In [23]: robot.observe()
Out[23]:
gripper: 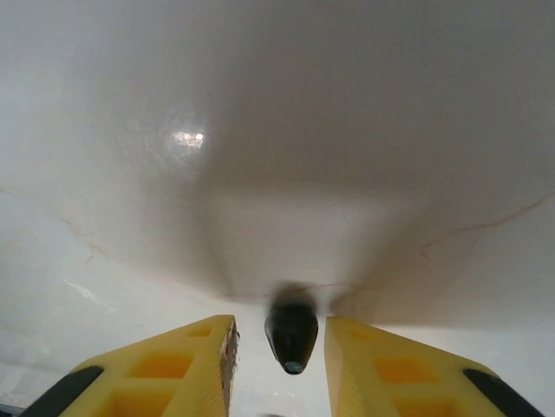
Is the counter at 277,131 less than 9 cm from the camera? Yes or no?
yes
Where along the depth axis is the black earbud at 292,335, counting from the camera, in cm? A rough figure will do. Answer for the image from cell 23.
9 cm
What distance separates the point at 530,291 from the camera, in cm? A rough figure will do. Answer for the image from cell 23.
7 cm
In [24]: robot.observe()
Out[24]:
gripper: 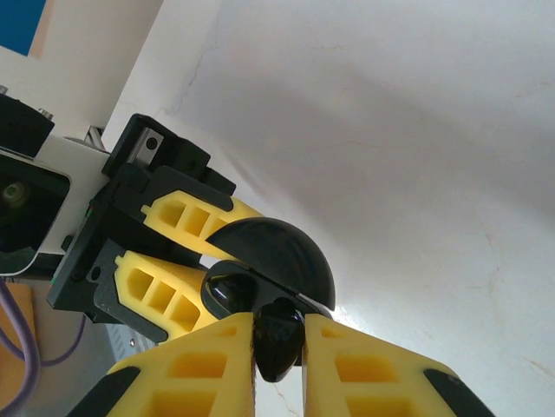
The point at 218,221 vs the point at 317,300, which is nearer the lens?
the point at 317,300
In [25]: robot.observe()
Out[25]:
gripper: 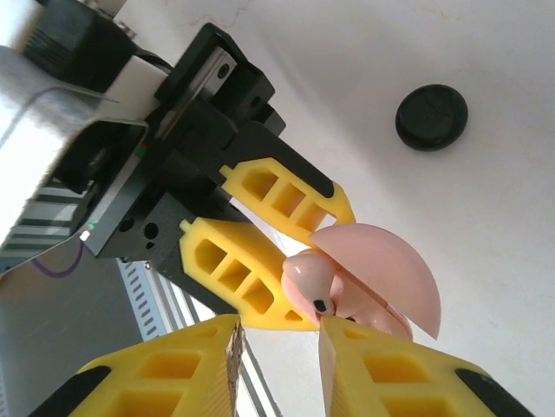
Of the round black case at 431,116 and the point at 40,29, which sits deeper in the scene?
the round black case at 431,116
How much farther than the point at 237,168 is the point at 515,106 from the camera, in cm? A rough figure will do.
12 cm
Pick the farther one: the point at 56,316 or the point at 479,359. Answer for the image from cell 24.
the point at 56,316
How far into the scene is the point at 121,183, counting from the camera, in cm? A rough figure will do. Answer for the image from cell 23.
7 cm
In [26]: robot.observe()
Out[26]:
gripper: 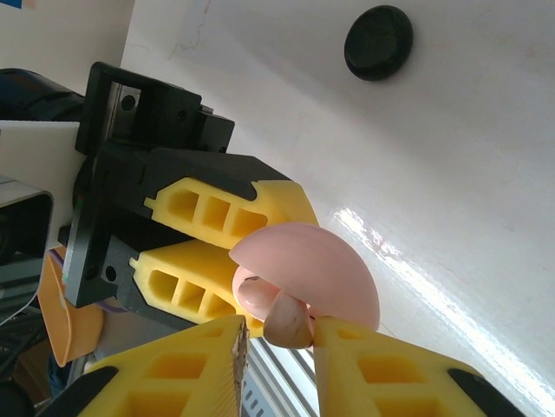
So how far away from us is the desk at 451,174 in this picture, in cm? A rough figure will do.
22 cm
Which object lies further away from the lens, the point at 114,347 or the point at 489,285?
the point at 114,347
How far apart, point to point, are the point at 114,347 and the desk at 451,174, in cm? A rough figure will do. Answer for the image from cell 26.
66 cm
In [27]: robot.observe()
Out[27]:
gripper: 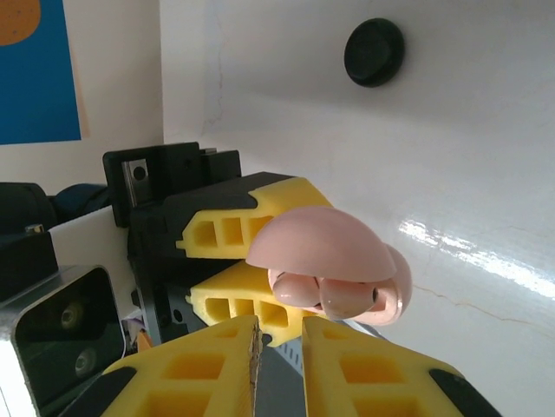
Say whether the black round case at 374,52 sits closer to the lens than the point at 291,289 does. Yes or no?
no
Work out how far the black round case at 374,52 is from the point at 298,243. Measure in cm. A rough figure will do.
21 cm
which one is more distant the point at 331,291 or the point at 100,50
the point at 100,50
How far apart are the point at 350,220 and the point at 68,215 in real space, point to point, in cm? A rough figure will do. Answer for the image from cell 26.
20 cm
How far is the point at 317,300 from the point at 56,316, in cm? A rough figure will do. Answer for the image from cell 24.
65 cm
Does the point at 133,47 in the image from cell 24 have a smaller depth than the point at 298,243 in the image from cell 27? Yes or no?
no
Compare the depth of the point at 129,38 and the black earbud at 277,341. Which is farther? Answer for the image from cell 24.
the point at 129,38
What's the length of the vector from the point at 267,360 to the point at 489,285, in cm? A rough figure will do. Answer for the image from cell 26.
23 cm
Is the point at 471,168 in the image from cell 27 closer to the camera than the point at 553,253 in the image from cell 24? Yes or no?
no
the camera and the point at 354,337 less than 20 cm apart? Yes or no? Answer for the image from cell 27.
yes
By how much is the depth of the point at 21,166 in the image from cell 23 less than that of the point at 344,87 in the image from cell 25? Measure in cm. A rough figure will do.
23 cm
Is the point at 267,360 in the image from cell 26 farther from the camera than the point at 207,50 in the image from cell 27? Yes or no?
no
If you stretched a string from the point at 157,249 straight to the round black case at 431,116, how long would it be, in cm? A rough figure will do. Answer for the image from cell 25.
21 cm
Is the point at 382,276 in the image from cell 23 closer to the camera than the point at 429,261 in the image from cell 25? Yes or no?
yes
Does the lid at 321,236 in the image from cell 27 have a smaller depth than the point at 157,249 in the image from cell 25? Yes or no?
yes
